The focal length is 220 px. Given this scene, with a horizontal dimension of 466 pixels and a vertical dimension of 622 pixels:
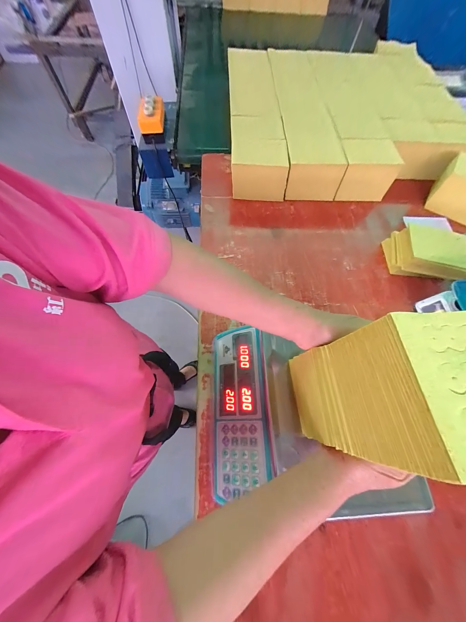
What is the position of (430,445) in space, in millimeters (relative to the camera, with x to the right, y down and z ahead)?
(137, 94, 149)

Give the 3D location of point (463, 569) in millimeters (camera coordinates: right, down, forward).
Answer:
(375, 423, 344)

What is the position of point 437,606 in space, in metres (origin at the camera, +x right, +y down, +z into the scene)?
(0.317, 0.459, 0.326)

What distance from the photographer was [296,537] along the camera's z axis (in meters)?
0.22

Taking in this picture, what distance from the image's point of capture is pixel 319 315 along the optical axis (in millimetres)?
281

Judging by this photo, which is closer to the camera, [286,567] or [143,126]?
[286,567]

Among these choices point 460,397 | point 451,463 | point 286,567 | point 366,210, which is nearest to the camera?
point 451,463

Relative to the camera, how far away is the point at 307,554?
0.35 metres

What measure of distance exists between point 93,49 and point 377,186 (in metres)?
2.38

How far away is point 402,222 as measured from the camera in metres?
0.71

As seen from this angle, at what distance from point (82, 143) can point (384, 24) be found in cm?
250.1

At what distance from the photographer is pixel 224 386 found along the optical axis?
0.41 m

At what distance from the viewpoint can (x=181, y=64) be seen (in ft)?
3.41

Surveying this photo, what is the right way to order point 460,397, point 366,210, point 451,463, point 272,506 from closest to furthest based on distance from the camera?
point 451,463 → point 460,397 → point 272,506 → point 366,210

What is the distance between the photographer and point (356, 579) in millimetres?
338

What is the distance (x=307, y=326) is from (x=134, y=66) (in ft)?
4.29

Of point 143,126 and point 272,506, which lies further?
point 143,126

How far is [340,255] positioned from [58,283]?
644 millimetres

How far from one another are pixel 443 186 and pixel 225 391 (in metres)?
0.87

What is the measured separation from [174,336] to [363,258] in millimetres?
1106

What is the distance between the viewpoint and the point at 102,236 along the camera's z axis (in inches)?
8.68

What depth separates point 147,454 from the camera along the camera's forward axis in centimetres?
40.1

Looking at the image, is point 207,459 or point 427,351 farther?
point 207,459
